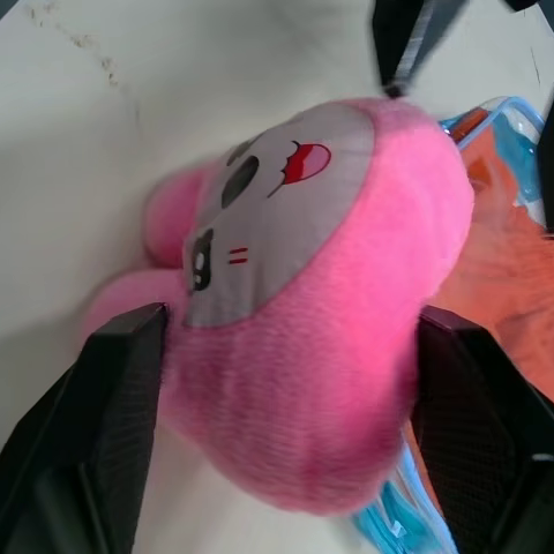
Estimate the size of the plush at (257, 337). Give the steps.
Actual span ~ 8.1 cm
Edge pixels: (217, 467), (332, 102)
Apparent span = sqrt((332 - 217)**2 + (467 - 102)**2) = 383 px
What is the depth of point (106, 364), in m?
0.070
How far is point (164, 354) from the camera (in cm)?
9.5
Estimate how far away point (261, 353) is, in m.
0.078
